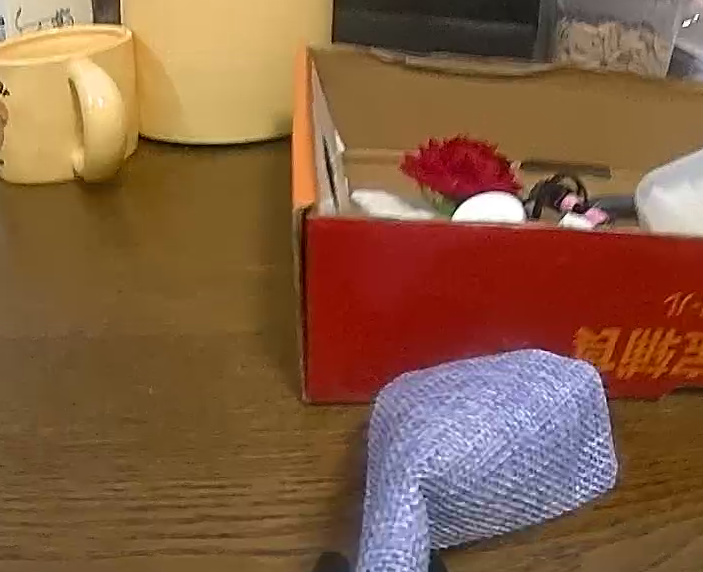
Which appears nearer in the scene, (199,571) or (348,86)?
(199,571)

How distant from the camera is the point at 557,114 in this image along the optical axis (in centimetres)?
43.2

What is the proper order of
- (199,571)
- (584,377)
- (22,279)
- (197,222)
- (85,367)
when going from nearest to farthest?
1. (584,377)
2. (199,571)
3. (85,367)
4. (22,279)
5. (197,222)

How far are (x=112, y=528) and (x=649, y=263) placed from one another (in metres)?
0.182

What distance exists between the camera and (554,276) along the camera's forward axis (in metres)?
0.222

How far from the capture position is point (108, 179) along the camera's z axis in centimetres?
41.7

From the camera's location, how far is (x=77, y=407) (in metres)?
0.245

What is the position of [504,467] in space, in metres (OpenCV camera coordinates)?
(0.033, 0.039, 0.155)

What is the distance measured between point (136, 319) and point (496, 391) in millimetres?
177

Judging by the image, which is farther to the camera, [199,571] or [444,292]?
[444,292]

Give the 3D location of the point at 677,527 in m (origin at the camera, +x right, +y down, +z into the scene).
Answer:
(0.101, 0.073, 0.206)

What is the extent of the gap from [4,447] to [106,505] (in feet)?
0.161

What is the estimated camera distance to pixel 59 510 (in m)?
0.205

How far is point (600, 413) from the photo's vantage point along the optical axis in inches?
6.63

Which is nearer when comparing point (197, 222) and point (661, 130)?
point (197, 222)

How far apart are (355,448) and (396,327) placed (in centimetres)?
4.1

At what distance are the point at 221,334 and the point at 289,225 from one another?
3.81 inches

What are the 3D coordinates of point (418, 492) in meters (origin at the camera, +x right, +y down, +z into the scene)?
(0.013, 0.042, 0.146)

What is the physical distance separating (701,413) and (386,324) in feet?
0.413

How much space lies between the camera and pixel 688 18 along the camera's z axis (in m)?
0.629

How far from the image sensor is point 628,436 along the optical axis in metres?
0.241

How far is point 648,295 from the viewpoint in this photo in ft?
0.750

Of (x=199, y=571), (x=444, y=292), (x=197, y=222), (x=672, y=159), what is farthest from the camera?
(x=672, y=159)
